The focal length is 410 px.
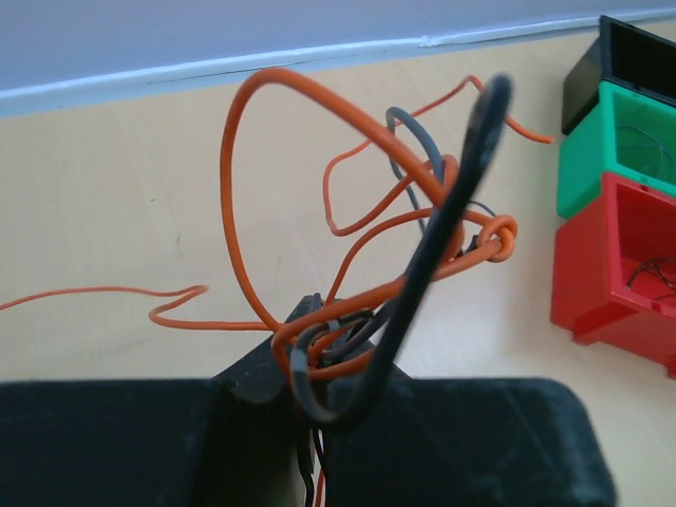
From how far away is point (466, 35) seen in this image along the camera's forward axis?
519 millimetres

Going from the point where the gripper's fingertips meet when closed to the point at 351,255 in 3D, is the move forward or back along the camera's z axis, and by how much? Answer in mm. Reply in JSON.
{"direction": "forward", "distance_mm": 188}

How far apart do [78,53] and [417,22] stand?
0.357 m

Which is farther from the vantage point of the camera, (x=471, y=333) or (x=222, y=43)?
(x=222, y=43)

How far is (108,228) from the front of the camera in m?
0.314

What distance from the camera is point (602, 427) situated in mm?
318

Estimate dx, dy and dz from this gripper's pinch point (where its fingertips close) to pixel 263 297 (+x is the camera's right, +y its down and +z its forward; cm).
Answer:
(-5.3, 1.3, 16.4)

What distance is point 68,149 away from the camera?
33.7 centimetres

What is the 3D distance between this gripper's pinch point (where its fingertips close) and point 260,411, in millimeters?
103

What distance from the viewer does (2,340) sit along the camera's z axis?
0.876 feet

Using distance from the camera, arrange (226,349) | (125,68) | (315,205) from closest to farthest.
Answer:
1. (226,349)
2. (315,205)
3. (125,68)

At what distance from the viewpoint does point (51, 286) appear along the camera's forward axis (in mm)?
287

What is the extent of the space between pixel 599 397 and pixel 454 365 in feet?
0.408

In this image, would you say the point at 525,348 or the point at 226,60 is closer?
the point at 525,348

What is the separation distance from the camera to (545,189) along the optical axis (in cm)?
42.2

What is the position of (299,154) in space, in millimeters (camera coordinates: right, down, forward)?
(-38, -96, 380)

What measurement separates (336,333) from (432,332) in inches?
9.35

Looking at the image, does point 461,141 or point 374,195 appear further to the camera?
point 461,141

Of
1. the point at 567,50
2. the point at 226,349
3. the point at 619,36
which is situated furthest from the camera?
the point at 567,50

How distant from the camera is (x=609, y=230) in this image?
0.307 m

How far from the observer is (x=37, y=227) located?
0.997 feet

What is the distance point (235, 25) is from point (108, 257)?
0.826 feet

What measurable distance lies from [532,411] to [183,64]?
45.9 centimetres

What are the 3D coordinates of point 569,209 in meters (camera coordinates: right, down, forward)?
(0.219, -0.048, 0.394)

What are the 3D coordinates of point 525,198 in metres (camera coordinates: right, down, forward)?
(0.184, -0.061, 0.411)

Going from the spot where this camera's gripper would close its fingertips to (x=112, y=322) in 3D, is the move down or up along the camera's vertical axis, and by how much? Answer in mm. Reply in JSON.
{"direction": "down", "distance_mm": 28}

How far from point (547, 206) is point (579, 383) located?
174mm
